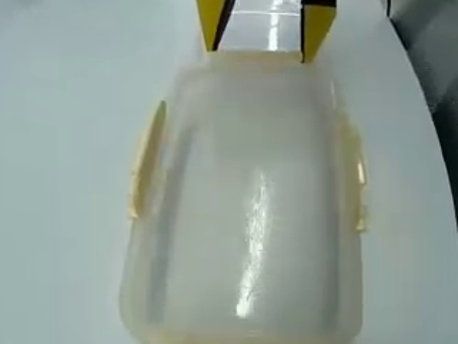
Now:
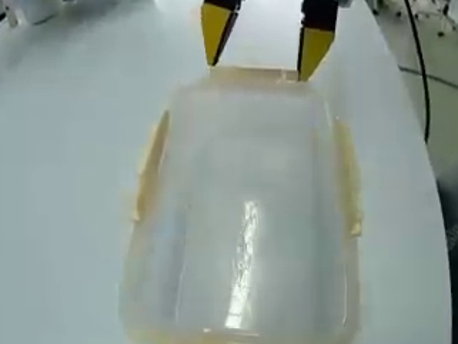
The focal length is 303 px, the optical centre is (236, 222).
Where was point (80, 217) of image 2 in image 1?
[132, 29]
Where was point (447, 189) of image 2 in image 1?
[397, 21]
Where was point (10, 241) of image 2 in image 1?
[67, 54]
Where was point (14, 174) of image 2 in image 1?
[67, 28]
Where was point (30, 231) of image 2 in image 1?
[87, 45]
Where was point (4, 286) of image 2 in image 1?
[59, 75]
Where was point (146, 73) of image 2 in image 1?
out of view
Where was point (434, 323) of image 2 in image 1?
[400, 72]
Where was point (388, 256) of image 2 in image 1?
[356, 38]
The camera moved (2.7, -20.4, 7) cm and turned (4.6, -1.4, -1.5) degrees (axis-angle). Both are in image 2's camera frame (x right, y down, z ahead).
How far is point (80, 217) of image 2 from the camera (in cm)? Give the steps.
Same point in image 1: (132, 29)
Lens distortion: too large to triangulate
Depth ≈ 24.2 cm
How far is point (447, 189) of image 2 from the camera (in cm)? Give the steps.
Same point in image 1: (397, 21)
Lens distortion: too large to triangulate
Depth ≈ 23.6 cm
